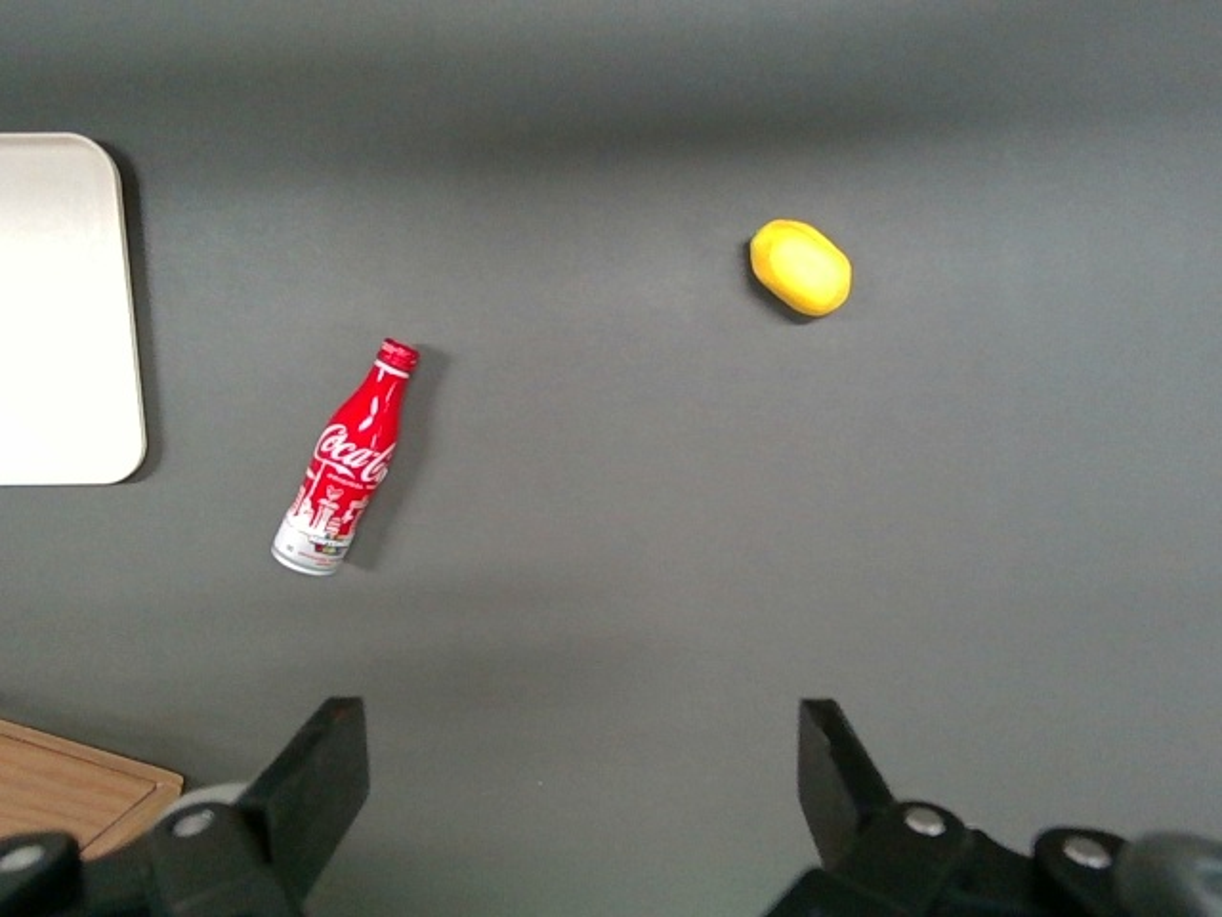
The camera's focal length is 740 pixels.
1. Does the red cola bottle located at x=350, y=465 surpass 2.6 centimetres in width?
yes
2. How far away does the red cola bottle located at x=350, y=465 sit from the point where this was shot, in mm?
538 millimetres or so.
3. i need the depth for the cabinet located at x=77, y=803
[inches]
I'd say 22.5 inches.
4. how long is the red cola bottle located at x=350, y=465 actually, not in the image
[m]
It's about 0.190 metres long.
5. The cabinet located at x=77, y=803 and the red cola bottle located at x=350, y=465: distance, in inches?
Roughly 13.9 inches.
